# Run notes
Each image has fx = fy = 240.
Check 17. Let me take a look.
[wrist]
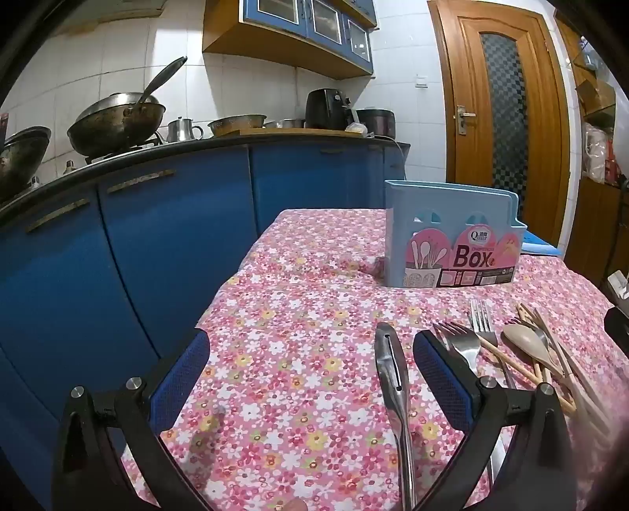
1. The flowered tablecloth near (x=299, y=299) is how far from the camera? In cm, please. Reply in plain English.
It's roughly 24.6 cm from the lens.
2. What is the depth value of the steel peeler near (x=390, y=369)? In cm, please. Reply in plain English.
Maybe 15.5 cm.
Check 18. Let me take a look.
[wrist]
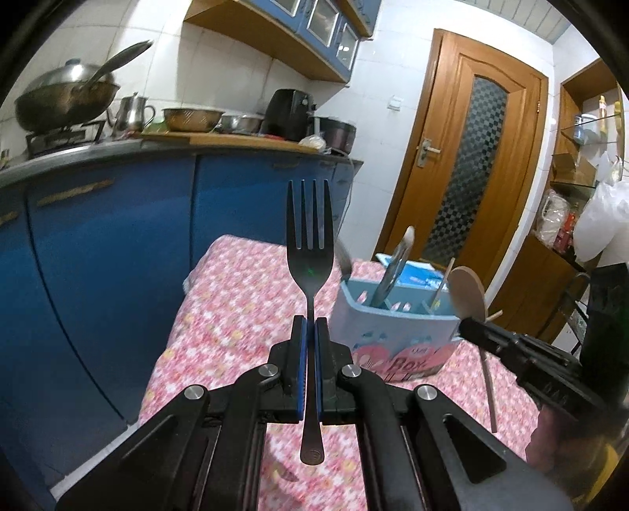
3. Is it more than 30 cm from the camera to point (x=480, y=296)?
nope
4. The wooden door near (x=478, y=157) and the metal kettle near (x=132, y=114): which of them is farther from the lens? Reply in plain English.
The wooden door is the more distant one.
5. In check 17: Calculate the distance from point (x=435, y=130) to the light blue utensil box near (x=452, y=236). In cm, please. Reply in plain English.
Estimated: 146.3 cm.
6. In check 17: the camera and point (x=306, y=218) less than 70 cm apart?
yep
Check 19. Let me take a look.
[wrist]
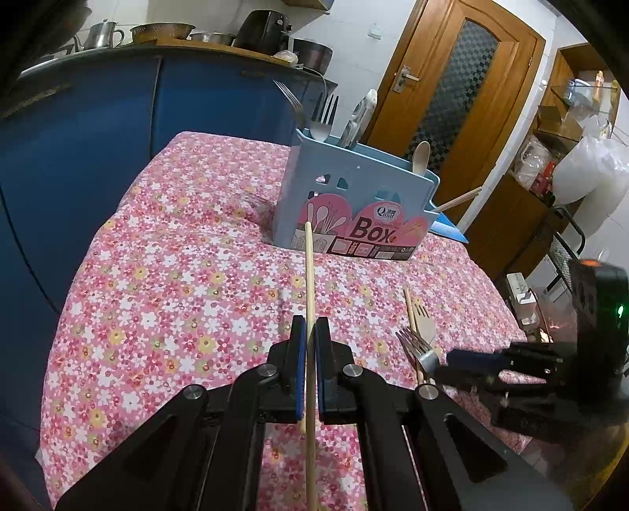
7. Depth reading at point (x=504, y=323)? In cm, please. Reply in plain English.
I'd say 27.2 cm.
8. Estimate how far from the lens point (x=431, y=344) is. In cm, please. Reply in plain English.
Looks like 21.0 cm.
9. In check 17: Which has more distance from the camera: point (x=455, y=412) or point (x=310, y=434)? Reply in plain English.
The more distant is point (x=310, y=434).
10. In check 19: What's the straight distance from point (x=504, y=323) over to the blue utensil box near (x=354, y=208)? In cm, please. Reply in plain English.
Straight line: 28.9 cm.
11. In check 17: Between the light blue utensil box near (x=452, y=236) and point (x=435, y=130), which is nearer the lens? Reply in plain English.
The light blue utensil box near (x=452, y=236) is closer to the camera.
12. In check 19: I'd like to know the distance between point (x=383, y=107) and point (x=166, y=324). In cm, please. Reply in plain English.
Straight line: 145.9 cm.
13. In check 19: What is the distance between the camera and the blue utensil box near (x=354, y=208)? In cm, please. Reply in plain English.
About 22.9 cm.
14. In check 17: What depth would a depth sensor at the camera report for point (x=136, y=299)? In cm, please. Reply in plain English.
Looks like 41.5 cm.
